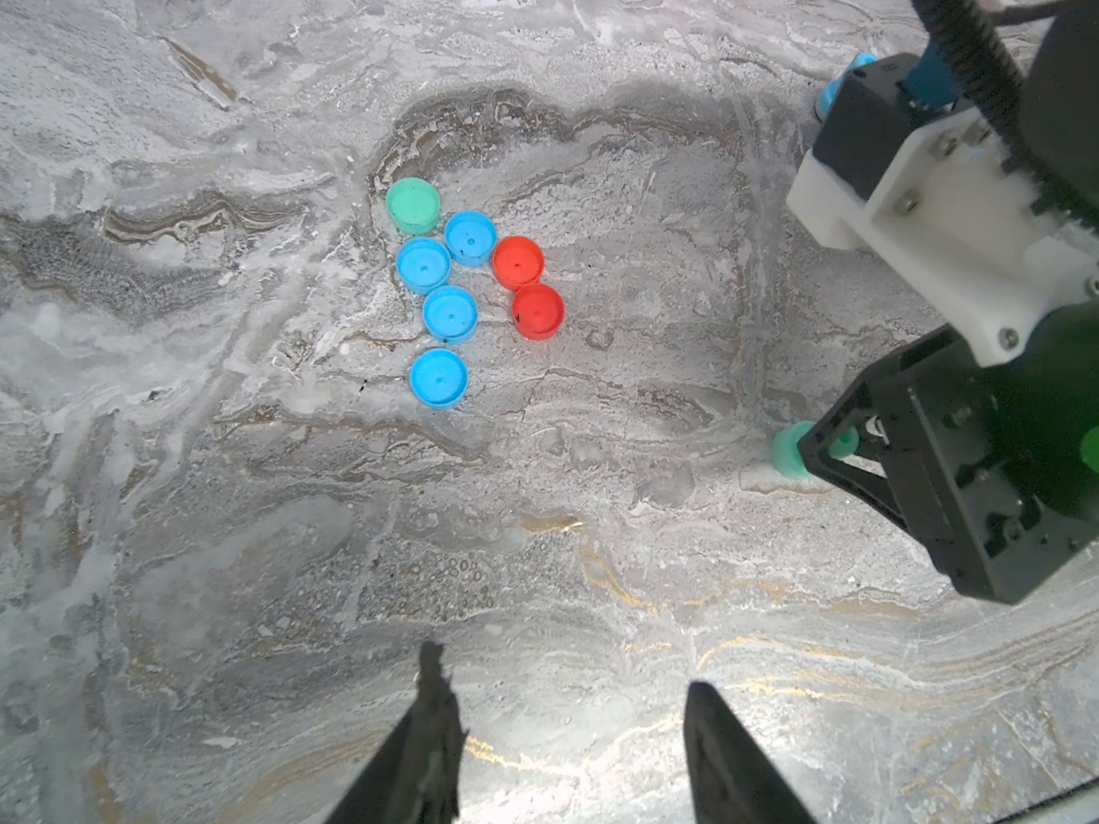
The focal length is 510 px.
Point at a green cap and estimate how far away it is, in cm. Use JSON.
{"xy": [412, 199], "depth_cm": 26.0}
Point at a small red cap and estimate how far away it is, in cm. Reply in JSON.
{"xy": [538, 310], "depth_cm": 25.4}
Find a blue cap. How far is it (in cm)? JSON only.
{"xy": [438, 372], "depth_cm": 24.0}
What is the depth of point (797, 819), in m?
0.062
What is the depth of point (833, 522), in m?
0.260
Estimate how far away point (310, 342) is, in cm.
23.7
